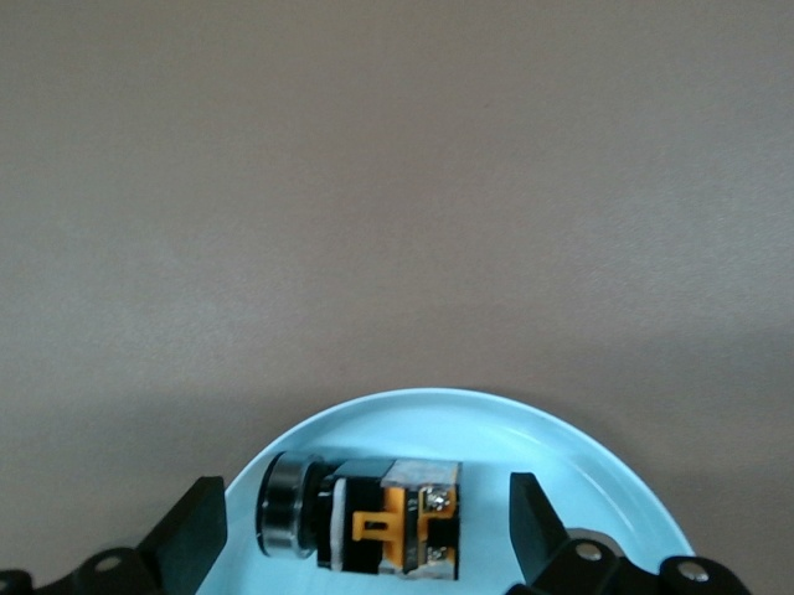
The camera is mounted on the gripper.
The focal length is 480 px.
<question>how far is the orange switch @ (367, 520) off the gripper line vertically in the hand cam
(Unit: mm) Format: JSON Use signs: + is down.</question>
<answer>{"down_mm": 2}</answer>
